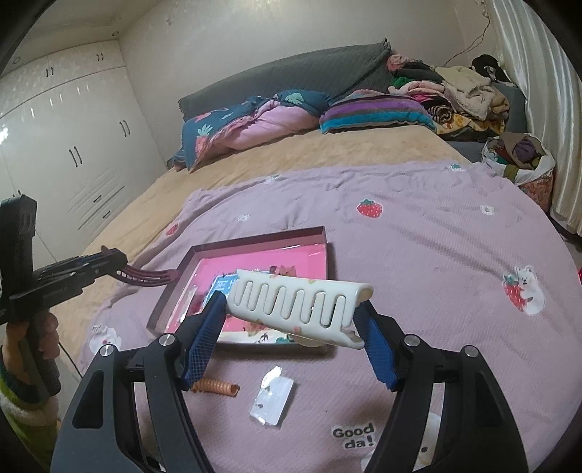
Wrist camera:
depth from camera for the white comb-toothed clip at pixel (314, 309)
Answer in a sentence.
The white comb-toothed clip at pixel (314, 309) sits 9.0 centimetres from the camera.
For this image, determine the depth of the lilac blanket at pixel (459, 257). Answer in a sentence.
Seen from the camera, the lilac blanket at pixel (459, 257) lies at a depth of 28.6 centimetres.
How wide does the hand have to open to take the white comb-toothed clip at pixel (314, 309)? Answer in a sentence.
The white comb-toothed clip at pixel (314, 309) is approximately 2.6 centimetres in width.
